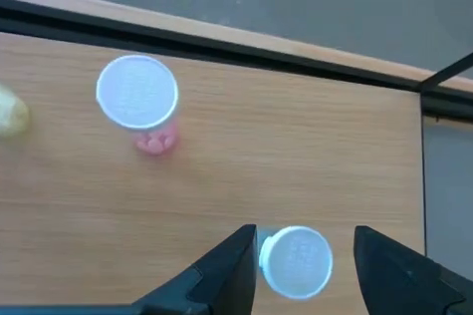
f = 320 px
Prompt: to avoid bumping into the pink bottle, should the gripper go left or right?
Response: Right

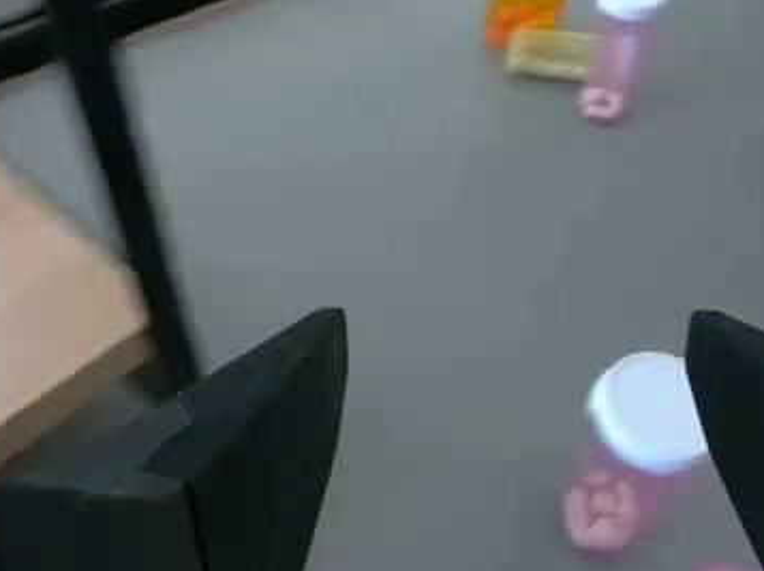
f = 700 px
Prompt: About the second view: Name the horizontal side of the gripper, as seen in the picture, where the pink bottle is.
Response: Right

